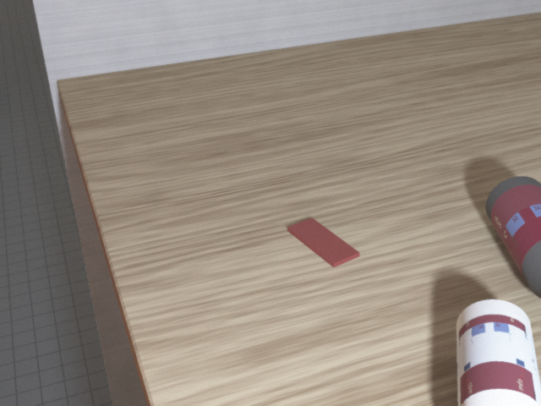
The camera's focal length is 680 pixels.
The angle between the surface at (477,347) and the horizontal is 38°.
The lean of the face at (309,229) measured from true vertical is 90°.
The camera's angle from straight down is 59°.
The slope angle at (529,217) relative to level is 31°.
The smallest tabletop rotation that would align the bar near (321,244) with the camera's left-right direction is 57°.
